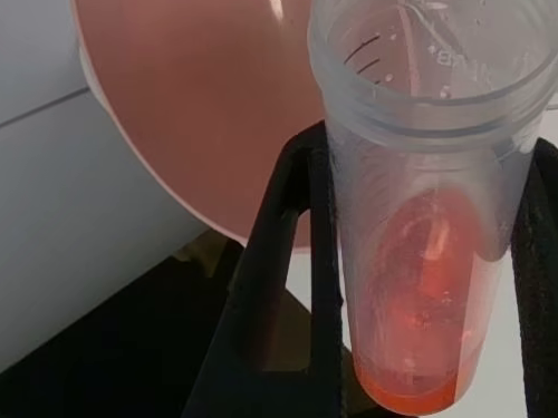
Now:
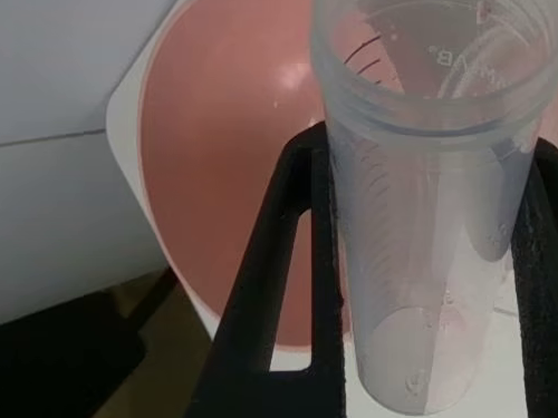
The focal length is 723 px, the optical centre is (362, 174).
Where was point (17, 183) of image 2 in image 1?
[22, 166]
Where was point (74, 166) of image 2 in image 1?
[76, 133]
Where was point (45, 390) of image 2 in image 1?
[155, 365]
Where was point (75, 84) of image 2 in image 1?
[33, 40]
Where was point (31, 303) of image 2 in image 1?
[102, 286]
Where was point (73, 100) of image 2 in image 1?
[39, 59]
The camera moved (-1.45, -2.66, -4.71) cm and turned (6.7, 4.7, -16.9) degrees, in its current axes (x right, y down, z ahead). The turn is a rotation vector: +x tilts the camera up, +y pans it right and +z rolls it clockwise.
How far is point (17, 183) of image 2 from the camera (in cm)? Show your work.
Same point in image 1: (22, 166)
Lens distortion: small
Corrected for the turn = (22, 166) rotated by (-6.7, -4.7, 16.9) degrees = (-46, 139)
Disparity in x = -46 - 17 = -63 px
Pixels from centre = -46 - 362 = -408 px
Depth = (focal length * move right - pixels from centre * move ahead) / disparity = (723 * (-1.45) - (-408) * (-4.71)) / (-63) = (-1048.35 - 1921.68) / (-63) = -2970.03 / (-63) = 47.1 cm
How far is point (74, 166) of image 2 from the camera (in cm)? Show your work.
Same point in image 1: (76, 133)
Lens distortion: small
Corrected for the turn = (76, 133) rotated by (-6.7, -4.7, 16.9) degrees = (21, 124)
Disparity in x = 21 - 74 = -53 px
Pixels from centre = 21 - 362 = -341 px
Depth = (focal length * move right - pixels from centre * move ahead) / disparity = (723 * (-1.45) - (-341) * (-4.71)) / (-53) = (-1048.35 - 1606.11) / (-53) = -2654.46 / (-53) = 50.1 cm
